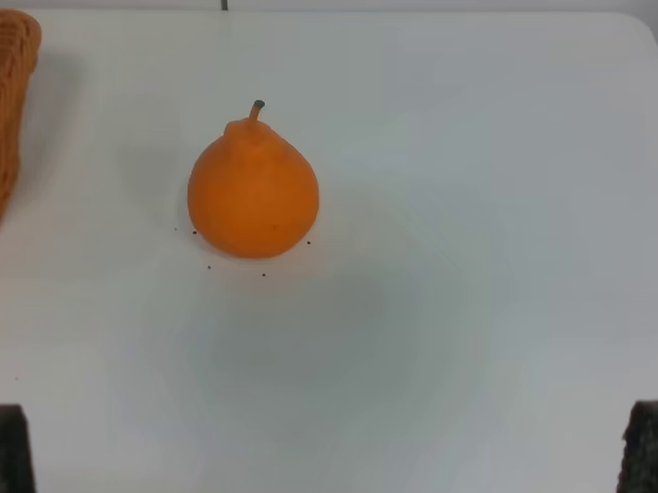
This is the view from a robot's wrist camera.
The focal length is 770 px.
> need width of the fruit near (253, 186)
The fruit near (253, 186) is roughly 0.078 m across.
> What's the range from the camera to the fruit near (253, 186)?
Measured from the camera, the fruit near (253, 186) is 0.455 m away.
